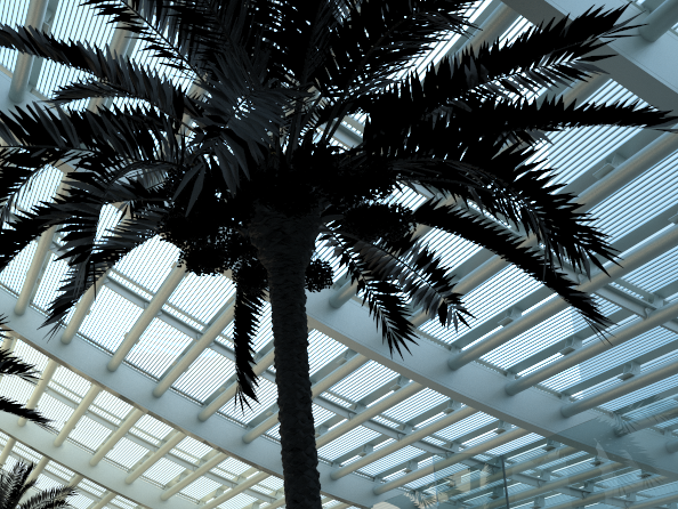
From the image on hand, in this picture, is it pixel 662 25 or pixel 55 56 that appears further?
pixel 662 25

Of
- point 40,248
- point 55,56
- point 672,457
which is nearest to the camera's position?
point 672,457

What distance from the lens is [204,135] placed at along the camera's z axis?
16.0 ft

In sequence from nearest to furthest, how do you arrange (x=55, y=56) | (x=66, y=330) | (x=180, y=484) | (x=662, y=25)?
(x=55, y=56)
(x=662, y=25)
(x=66, y=330)
(x=180, y=484)

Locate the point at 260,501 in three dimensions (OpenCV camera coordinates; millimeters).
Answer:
(-1839, 5800, 22877)

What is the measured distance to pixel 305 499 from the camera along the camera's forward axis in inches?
243

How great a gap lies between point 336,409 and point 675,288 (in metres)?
6.51

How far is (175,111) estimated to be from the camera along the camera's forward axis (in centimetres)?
677

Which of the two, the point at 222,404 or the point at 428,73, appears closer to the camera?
the point at 428,73

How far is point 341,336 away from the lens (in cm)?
1335

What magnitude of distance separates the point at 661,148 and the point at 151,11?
4976mm

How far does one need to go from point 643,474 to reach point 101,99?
27.9 ft

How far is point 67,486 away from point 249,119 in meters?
22.6

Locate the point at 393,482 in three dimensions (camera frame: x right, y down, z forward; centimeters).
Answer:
(104, 432, 1860)

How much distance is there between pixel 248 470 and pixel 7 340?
5789mm

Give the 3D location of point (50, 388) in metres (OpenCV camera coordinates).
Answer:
(-6.08, 2.80, 20.61)

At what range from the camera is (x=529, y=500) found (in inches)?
236

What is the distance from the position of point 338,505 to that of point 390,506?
1354cm

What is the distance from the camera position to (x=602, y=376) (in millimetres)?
13851

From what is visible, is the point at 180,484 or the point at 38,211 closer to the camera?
the point at 38,211

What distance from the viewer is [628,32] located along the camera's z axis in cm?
837

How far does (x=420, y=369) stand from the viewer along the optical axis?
44.6 ft

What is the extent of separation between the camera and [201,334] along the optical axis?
15.9 metres
